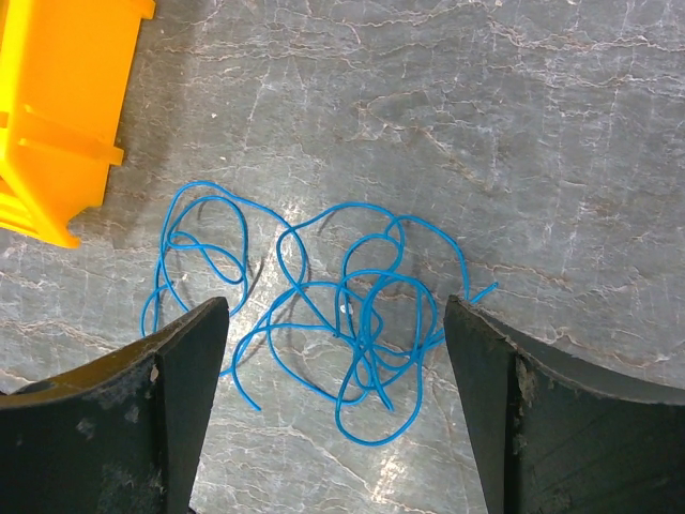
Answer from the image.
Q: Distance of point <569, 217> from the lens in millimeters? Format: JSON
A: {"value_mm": 209}
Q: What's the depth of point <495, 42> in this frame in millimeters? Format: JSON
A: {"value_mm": 215}
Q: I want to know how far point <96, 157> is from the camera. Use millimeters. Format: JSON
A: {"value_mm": 234}
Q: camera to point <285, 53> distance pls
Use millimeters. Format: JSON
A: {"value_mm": 236}
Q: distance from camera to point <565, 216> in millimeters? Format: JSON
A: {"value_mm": 209}
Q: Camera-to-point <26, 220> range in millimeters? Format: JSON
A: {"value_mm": 222}
